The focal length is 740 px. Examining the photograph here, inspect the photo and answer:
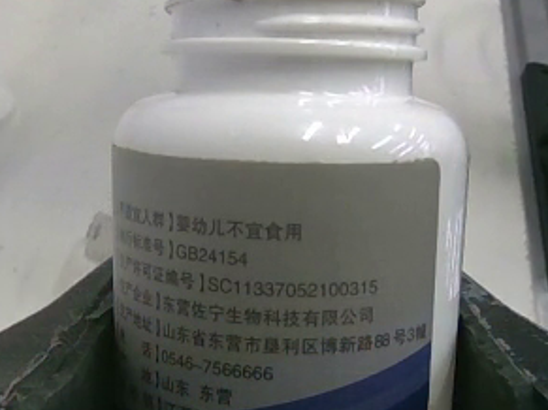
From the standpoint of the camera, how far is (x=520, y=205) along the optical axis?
0.437 metres

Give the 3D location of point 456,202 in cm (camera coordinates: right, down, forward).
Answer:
(2.4, 0.0, 9.6)

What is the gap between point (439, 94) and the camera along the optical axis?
19.76 inches

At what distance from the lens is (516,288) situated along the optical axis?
1.292 feet

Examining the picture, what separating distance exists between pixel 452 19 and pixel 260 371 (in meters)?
0.531

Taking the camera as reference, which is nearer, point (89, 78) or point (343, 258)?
point (343, 258)

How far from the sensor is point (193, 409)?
91 mm

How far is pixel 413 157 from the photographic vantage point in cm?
8.7

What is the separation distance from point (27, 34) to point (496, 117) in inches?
12.58

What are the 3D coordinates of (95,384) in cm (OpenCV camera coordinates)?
(-2.4, 2.4, 10.2)

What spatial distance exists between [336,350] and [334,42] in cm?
3.7

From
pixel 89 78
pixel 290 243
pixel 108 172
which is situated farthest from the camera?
pixel 89 78

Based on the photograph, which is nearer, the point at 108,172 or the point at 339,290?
the point at 339,290

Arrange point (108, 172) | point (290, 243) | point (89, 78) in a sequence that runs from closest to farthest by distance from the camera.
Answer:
point (290, 243) → point (108, 172) → point (89, 78)

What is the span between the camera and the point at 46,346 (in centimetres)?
9.4

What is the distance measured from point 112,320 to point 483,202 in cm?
35.8

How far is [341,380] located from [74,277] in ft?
0.966

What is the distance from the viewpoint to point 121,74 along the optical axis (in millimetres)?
474

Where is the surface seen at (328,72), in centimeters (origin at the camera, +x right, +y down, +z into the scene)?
(0.7, -1.6, 8.9)

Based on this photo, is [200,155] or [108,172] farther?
[108,172]

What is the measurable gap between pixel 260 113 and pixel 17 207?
0.331 meters

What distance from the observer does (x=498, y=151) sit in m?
0.468

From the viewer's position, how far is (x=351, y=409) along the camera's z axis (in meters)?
0.089
